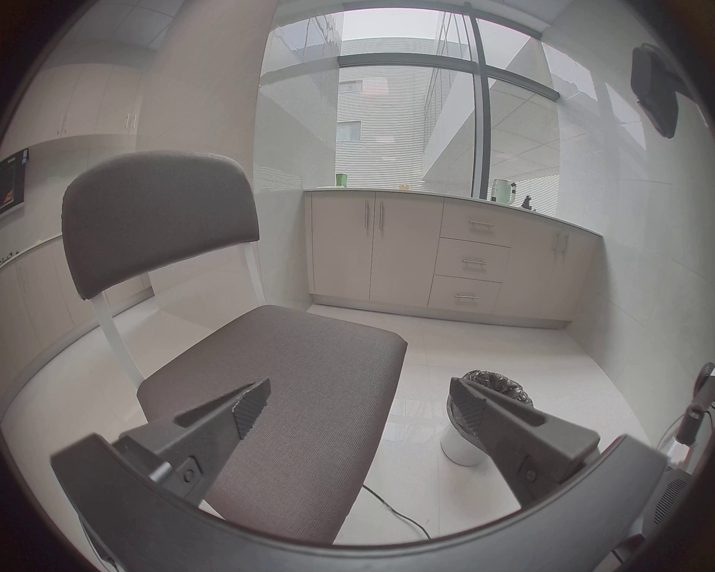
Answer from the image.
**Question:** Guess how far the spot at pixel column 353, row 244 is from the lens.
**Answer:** I'd estimate 1121 mm.

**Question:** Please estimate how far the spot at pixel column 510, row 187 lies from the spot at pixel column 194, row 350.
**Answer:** Somewhere around 1781 mm.

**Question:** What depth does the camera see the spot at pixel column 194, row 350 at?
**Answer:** Roughly 282 mm from the viewpoint.

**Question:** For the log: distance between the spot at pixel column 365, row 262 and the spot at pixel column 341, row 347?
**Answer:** ~870 mm

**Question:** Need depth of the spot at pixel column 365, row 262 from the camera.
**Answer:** That's 1152 mm.

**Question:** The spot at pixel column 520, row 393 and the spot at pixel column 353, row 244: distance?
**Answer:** Around 1033 mm.

